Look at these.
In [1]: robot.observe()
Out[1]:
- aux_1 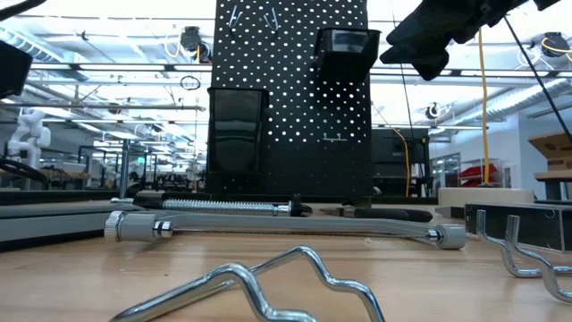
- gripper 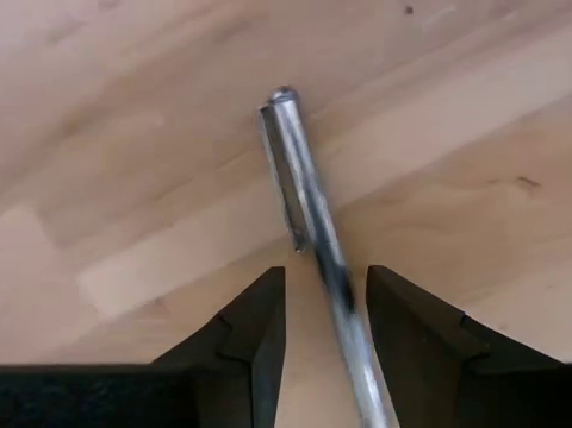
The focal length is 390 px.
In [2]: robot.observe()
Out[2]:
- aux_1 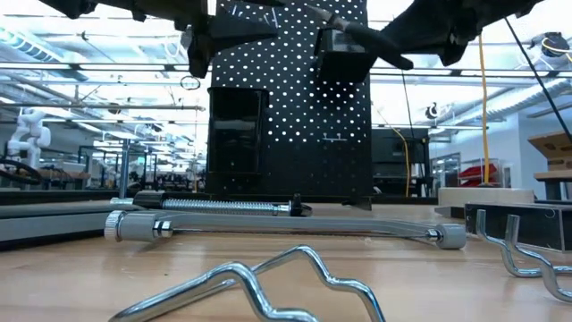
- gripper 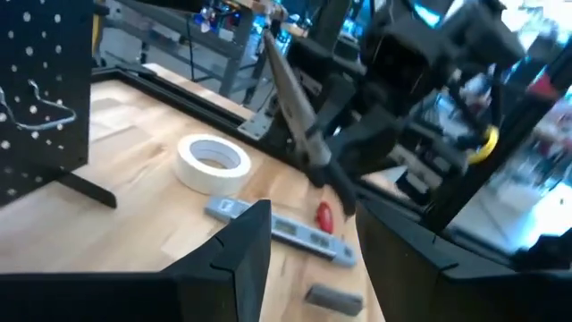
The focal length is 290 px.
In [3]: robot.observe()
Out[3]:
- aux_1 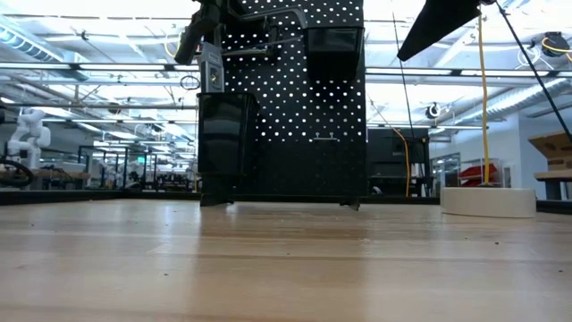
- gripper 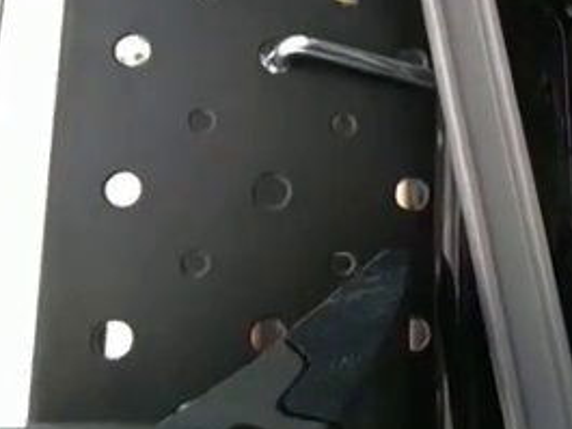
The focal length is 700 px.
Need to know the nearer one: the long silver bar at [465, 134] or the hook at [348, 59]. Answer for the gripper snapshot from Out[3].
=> Looks like the long silver bar.
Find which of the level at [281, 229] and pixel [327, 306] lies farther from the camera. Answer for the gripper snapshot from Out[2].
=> I'd go with the level at [281, 229].
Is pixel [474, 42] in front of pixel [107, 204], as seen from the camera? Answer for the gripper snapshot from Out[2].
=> Yes
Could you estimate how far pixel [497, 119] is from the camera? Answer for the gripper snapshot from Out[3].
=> It's roughly 0.098 meters from the lens.
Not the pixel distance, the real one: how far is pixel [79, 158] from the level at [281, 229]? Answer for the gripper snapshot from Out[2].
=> Around 0.262 meters.
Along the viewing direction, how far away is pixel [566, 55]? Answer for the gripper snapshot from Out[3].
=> 0.114 meters or so.
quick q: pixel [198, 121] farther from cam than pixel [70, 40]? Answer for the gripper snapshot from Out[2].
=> Yes
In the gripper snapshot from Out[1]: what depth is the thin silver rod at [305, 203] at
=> I'd say 0.107 meters.
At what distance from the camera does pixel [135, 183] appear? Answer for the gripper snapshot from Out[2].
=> Its depth is about 0.380 meters.
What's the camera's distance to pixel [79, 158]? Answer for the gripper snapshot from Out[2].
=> Maybe 0.332 meters.
